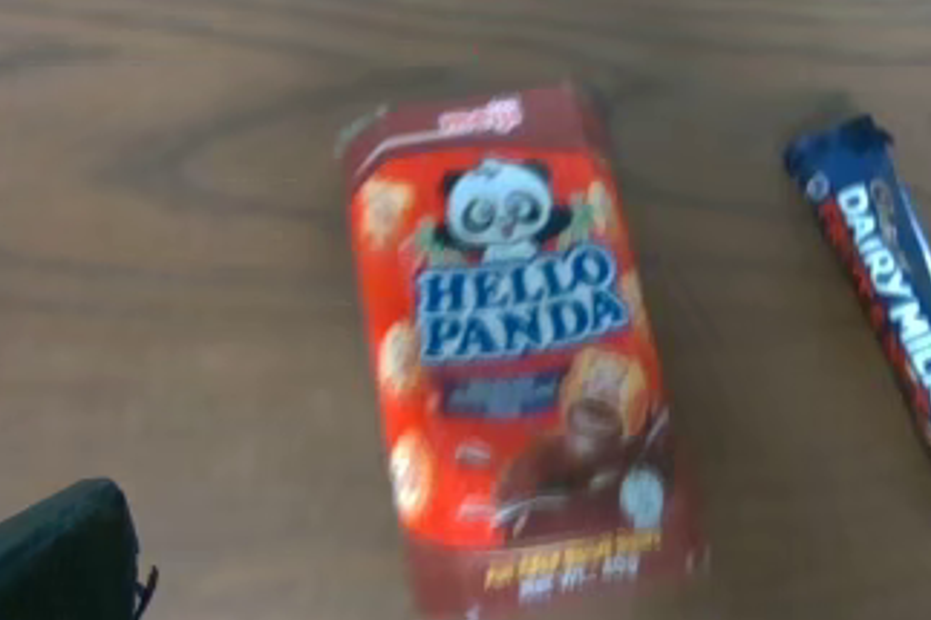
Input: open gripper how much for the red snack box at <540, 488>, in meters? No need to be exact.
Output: About 0.07 m.
